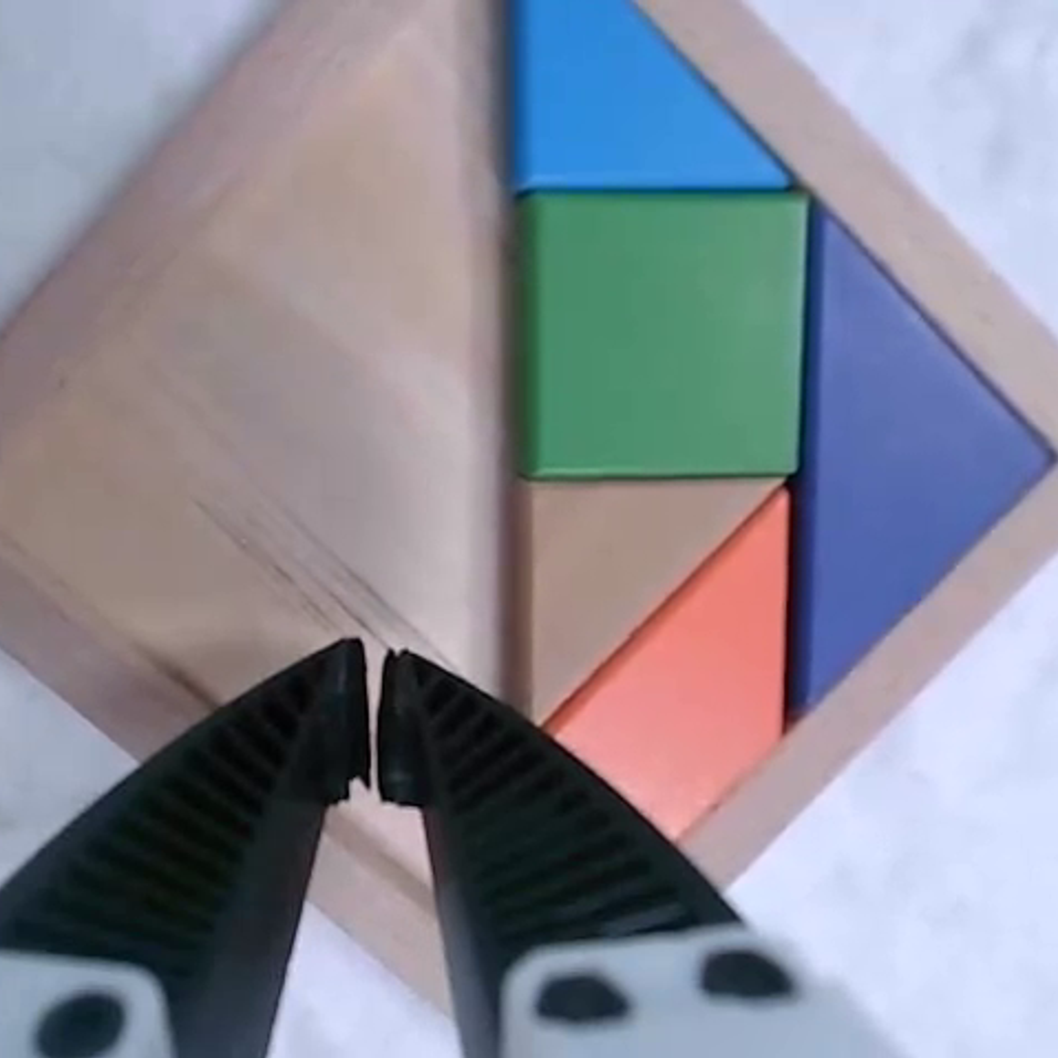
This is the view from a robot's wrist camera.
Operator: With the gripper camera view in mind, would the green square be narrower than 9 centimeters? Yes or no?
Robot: yes
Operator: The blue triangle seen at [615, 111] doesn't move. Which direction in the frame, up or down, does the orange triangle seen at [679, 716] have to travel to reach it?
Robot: up
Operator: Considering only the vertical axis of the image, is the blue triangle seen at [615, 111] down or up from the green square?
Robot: up
